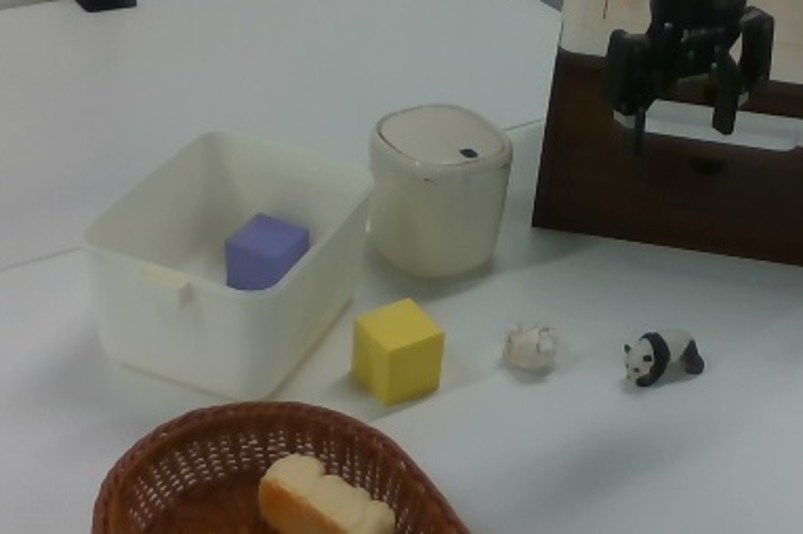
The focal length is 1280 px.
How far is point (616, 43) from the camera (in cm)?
99.5
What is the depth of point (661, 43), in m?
0.993
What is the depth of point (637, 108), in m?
1.015
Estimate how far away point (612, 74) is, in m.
1.004
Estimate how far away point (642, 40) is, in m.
0.992
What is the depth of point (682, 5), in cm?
97.0
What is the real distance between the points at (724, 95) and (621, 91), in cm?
11.9
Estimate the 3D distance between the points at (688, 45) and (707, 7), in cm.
4.3
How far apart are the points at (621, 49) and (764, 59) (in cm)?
13.6
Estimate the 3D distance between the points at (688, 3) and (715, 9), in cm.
2.1
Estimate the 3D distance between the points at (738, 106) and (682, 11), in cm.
12.6
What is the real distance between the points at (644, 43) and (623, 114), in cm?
6.5
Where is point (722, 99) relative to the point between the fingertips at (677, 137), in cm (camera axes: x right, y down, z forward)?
3.8, -3.2, 0.6
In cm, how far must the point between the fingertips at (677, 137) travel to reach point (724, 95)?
5.3
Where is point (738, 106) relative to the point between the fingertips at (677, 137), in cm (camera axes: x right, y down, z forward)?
5.0, -2.6, -0.5
